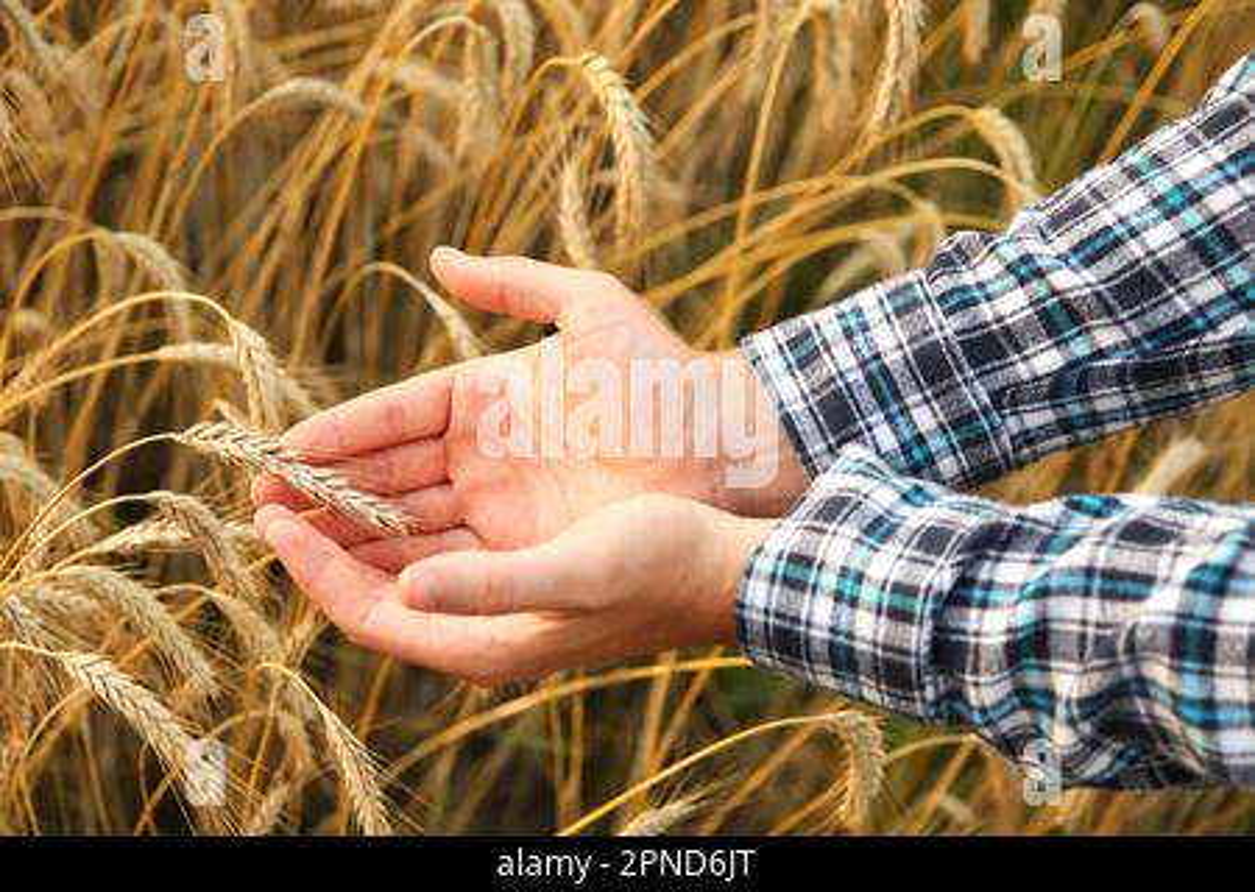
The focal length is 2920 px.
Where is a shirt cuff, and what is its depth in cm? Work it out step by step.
Pixel: (852, 589)
Edges: (852, 447), (854, 698)
Apparent span = sqrt((854 - 852)^2 + (698 - 447)^2) = 251 px
Real span ≈ 9.3 cm
Distance = focal length * real span / apparent span = 2920 * 9.3 / 251 = 108.2 cm
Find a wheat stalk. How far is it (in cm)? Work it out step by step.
Pixel: (297, 475)
Edges: (191, 427), (408, 528)
Apparent span = sqrt((408 - 191)^2 + (528 - 427)^2) = 239 px
Real span ≈ 9.2 cm
Distance = focal length * real span / apparent span = 2920 * 9.2 / 239 = 112.4 cm
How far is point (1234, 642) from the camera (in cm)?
99.8
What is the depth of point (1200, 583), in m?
1.01
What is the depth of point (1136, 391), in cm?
122.4
